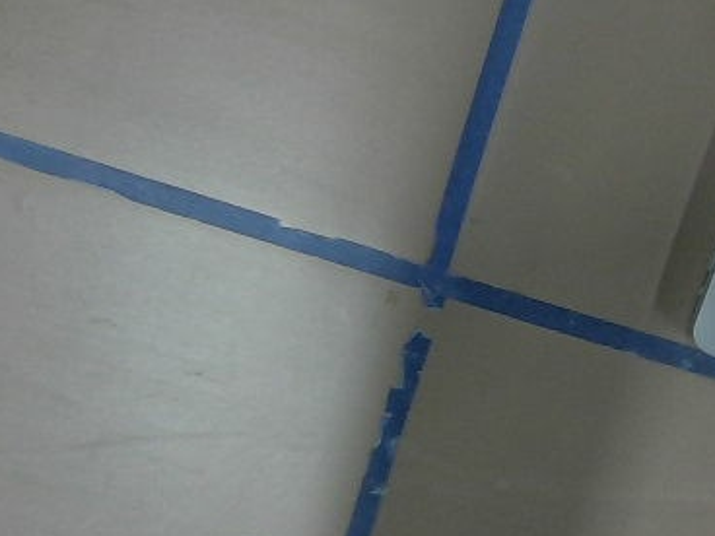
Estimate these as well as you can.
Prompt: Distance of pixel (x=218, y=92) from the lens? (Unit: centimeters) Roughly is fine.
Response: 34 cm.

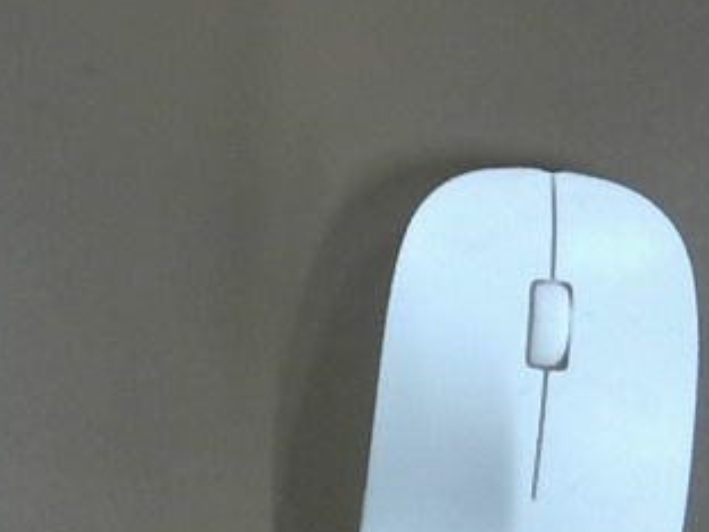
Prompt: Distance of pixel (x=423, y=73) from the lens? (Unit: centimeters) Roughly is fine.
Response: 20 cm.

